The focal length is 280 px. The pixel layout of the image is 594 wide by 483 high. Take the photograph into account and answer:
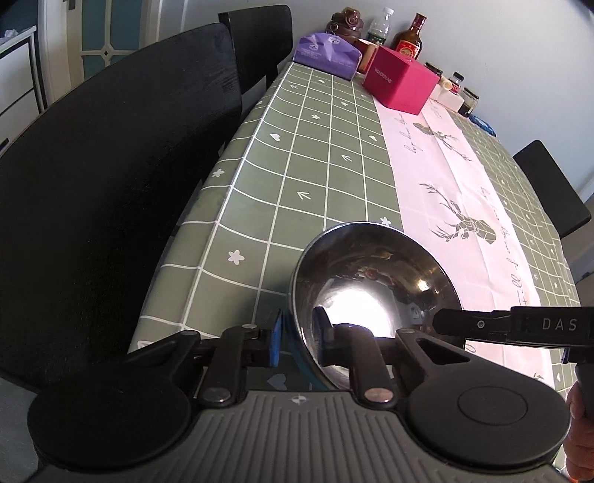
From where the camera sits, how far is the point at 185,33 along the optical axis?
0.225 metres

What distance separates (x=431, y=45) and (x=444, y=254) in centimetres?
80.2

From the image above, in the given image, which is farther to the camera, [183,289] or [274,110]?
[274,110]

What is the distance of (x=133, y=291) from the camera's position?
0.611 ft

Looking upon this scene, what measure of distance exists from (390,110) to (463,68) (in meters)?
0.520

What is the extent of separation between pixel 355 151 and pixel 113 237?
0.323 meters

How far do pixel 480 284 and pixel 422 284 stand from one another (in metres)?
0.179

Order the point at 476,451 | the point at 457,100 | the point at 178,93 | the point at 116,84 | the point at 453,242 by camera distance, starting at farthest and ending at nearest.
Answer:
the point at 457,100, the point at 453,242, the point at 178,93, the point at 116,84, the point at 476,451

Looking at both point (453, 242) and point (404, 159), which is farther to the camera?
point (404, 159)

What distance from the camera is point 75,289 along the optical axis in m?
0.138

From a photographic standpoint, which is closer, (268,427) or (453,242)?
(268,427)

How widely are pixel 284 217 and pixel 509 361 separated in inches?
12.46

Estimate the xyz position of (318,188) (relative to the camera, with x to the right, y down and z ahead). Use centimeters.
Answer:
(2.2, -6.5, 30.3)

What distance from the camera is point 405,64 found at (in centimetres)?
44.7

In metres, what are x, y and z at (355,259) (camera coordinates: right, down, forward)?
(0.041, 0.008, 0.194)

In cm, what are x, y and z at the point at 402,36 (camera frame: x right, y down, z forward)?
(32.6, -65.5, 62.8)

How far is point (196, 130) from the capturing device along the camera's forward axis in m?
0.284

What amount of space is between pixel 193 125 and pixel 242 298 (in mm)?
204

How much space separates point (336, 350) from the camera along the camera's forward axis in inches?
3.79

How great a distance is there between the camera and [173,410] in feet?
0.165

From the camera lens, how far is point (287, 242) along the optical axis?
0.820ft

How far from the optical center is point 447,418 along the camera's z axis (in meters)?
0.046

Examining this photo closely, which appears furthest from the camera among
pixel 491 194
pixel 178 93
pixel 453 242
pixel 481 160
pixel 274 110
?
pixel 481 160
